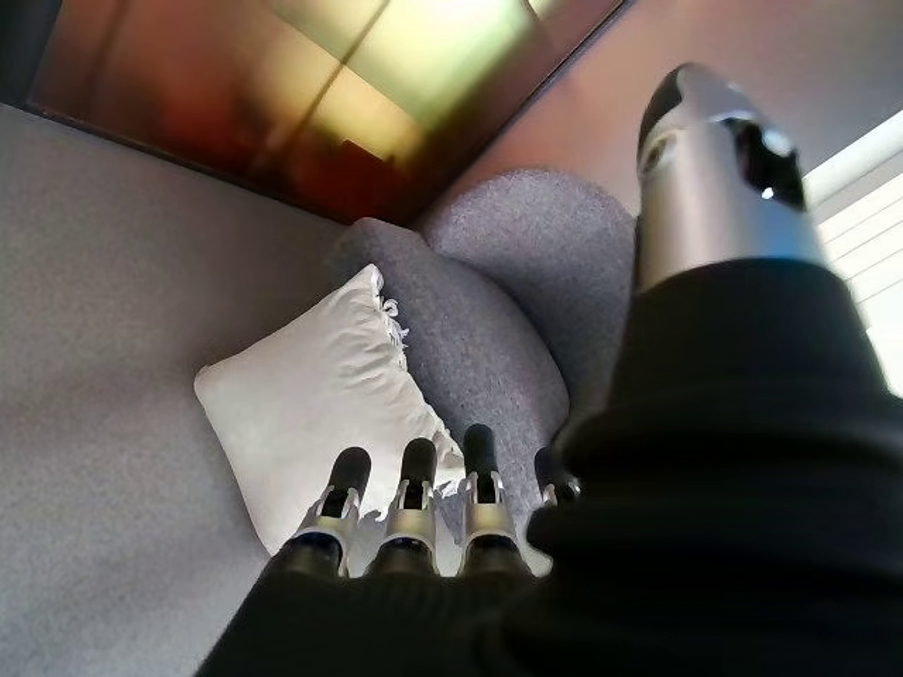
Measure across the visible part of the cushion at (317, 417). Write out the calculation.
True span ≈ 34.6 cm
Endpoints: (228, 457), (411, 377)
Apparent span = √((411 − 228)² + (457 − 377)²) = 200 px
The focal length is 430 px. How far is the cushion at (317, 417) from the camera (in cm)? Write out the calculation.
Distance from the camera = focal length × true span ÷ apparent span = 430 × 34.6 ÷ 200 = 74.4 cm
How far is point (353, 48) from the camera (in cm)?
113.1
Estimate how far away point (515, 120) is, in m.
1.549
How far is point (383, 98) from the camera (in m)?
1.291
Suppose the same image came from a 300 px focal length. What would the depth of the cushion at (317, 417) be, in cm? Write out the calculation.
Distance from the camera = focal length × true span ÷ apparent span = 300 × 34.6 ÷ 200 = 51.9 cm
